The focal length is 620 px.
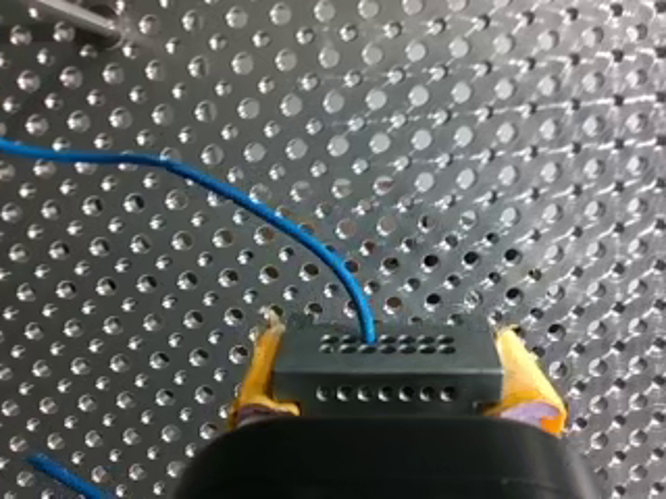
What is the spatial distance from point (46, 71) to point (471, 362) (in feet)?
0.878

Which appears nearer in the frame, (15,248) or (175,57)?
(175,57)

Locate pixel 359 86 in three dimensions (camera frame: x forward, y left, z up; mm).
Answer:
(292, -12, 76)

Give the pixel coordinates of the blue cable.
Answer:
[196, 177]

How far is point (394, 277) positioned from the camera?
30.7cm

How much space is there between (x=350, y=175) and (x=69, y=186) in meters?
0.135

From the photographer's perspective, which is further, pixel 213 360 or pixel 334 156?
pixel 213 360

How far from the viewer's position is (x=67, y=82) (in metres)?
0.302

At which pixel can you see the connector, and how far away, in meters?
[388,364], 0.109 meters

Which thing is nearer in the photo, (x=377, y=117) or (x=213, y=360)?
(x=377, y=117)

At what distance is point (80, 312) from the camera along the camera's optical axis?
0.321 m

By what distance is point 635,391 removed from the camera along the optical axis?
308mm

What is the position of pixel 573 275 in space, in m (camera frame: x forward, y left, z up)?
(0.301, -0.118, -0.013)

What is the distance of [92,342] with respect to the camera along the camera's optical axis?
324 mm

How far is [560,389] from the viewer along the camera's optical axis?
1.018ft

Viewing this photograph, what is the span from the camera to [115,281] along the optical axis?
0.317 m

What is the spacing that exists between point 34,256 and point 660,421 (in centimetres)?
32.5

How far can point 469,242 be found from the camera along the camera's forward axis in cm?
30.1

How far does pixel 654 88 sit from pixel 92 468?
337 mm
